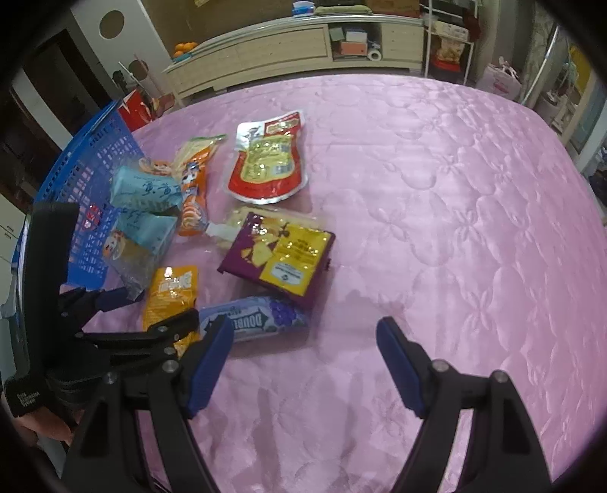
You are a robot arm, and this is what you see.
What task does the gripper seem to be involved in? sorting packaged snacks
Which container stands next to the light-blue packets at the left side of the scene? a blue plastic basket
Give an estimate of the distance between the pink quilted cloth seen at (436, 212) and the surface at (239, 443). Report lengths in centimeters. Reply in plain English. Best guess: 23.9 centimeters.
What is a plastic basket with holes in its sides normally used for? It is used for holding and carrying items.
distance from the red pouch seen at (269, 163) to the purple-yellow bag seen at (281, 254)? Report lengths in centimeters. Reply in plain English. 10.4 centimeters
